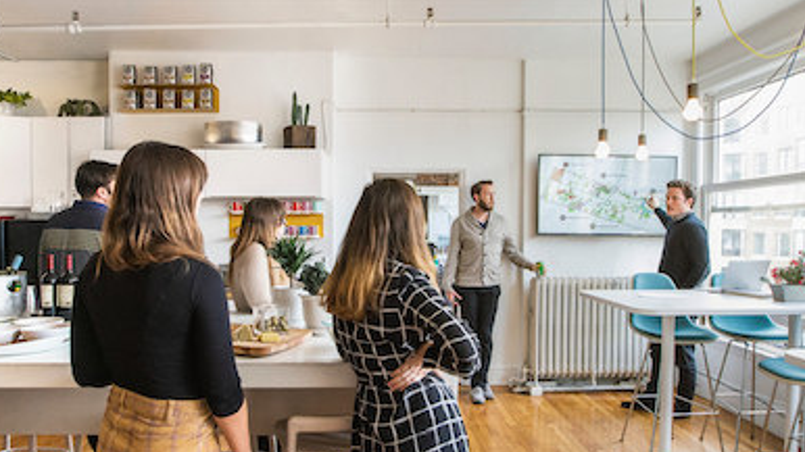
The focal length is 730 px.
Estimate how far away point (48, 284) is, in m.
2.430
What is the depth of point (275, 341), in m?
1.924
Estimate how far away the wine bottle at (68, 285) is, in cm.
241.2
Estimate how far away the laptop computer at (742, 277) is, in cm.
398.6
